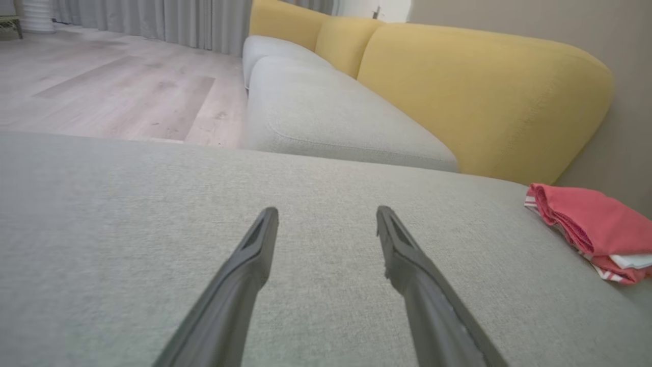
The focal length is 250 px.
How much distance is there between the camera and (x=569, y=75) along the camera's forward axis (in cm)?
54.4

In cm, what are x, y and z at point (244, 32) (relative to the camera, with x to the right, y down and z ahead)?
(-97.3, -194.7, 295.1)

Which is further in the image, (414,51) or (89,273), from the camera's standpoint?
(414,51)

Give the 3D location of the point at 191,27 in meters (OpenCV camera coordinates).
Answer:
(-1.545, -1.932, 2.799)

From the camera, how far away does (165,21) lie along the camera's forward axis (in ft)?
8.910

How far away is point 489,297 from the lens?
0.674 feet

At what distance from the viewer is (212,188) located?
0.794ft

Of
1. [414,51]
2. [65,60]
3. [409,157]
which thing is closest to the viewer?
[409,157]

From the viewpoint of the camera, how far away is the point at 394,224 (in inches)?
3.74

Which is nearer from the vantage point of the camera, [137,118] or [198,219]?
[198,219]

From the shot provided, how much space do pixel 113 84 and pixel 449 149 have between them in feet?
5.863

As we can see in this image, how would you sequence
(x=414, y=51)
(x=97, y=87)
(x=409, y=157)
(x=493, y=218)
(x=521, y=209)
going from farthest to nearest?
(x=97, y=87) → (x=414, y=51) → (x=409, y=157) → (x=521, y=209) → (x=493, y=218)

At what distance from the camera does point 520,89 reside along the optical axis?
0.602 meters

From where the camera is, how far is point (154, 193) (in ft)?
0.712

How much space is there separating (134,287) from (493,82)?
857mm

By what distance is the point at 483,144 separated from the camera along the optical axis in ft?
2.240

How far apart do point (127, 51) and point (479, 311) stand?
293.7cm

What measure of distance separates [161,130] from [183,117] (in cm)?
19.1

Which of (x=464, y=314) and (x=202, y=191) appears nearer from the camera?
(x=464, y=314)

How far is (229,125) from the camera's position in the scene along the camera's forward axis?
1296mm

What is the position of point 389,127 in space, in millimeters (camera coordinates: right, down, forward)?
(170, -178, 660)

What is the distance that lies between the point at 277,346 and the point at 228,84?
7.047 ft

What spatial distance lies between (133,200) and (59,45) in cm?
271.1
